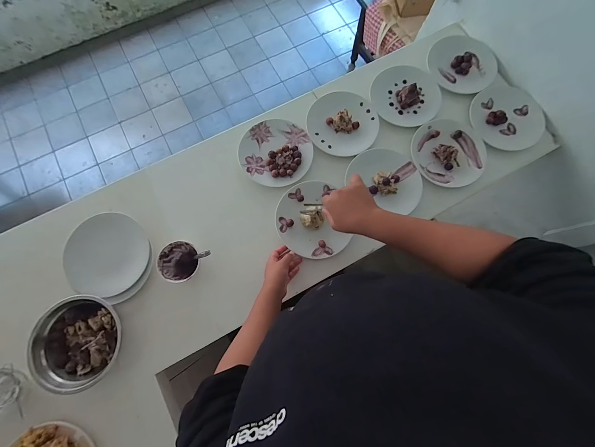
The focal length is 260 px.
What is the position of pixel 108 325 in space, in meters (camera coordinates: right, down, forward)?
(-0.429, 0.232, 0.600)

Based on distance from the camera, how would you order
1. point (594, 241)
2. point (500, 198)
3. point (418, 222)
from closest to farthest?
point (418, 222)
point (594, 241)
point (500, 198)

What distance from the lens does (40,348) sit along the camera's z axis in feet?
1.928

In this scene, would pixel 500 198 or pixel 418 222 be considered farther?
pixel 500 198

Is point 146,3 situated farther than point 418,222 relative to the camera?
Yes

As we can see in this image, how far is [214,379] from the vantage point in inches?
14.41

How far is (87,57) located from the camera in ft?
6.354

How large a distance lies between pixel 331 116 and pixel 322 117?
0.028 metres

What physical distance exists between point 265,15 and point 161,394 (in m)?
2.393

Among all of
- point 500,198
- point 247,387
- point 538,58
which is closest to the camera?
point 247,387

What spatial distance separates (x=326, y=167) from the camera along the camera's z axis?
736mm

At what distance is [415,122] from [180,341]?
0.877 metres

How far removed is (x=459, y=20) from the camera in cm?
89.3

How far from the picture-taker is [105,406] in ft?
2.001

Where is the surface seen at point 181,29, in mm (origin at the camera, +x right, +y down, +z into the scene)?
(-866, -1440, 1963)

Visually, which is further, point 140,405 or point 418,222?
point 140,405

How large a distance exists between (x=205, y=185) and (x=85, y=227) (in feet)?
1.013

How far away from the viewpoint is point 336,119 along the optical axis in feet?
2.514

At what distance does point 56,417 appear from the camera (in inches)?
23.19

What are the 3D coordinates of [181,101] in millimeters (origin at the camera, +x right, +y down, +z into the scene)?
(-786, -826, 1787)

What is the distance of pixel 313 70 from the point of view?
1.874 meters

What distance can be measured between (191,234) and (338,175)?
0.446m

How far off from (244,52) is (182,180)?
1596 mm
